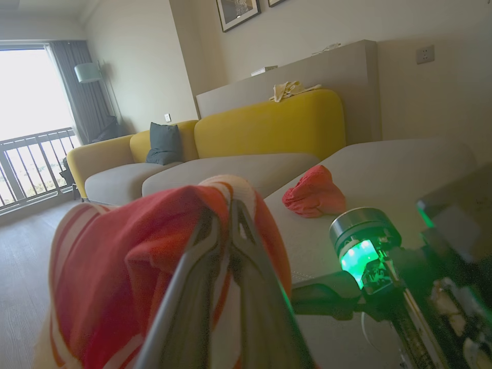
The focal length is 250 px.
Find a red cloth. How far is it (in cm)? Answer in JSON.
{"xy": [314, 199], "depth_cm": 60.8}
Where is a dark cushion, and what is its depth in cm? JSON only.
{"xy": [166, 152], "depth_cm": 206.7}
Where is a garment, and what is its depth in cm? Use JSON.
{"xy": [289, 88], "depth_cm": 148.2}
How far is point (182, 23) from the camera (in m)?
2.198
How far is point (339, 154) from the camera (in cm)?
114.1
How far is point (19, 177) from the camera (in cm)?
285.4
